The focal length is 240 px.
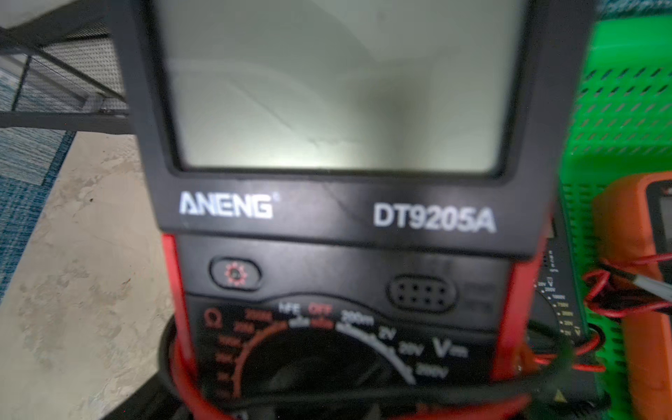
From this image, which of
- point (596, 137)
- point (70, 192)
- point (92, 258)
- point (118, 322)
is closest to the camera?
point (596, 137)

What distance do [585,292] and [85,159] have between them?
63.2 cm

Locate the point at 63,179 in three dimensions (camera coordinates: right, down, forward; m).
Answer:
(-0.438, -0.045, 0.385)

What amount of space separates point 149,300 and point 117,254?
8.7cm

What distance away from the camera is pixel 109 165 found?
36.3 cm

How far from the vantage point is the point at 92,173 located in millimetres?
369

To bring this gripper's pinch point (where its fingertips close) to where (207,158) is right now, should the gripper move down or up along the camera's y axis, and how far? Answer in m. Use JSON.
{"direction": "up", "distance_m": 0.062}

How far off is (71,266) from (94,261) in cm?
4.5

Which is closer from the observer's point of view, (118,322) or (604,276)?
(604,276)

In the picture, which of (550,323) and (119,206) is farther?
(119,206)

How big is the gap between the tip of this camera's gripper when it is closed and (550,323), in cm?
14.7

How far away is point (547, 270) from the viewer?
155mm

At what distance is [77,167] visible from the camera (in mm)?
382

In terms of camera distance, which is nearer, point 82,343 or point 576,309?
point 576,309

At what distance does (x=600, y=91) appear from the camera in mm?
144

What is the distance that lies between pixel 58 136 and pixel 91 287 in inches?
12.40

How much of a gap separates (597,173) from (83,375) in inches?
21.92

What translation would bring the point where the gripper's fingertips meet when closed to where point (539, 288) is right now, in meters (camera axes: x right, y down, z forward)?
(0.135, -0.002, 0.058)

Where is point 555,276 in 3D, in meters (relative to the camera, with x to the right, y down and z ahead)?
(0.147, 0.041, 0.153)

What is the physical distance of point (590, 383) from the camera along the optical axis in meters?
0.136

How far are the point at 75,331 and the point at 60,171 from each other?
258mm

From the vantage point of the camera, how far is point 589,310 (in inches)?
6.59

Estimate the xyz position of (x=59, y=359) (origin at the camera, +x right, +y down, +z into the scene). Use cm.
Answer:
(-34.1, 17.7, 29.5)

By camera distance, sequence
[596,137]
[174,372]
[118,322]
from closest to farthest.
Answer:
[174,372] < [596,137] < [118,322]

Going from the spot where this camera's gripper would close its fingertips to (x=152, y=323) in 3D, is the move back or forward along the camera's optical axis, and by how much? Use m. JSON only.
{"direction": "forward", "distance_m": 0.177}

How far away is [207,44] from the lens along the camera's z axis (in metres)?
0.049

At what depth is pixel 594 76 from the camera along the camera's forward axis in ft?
0.453
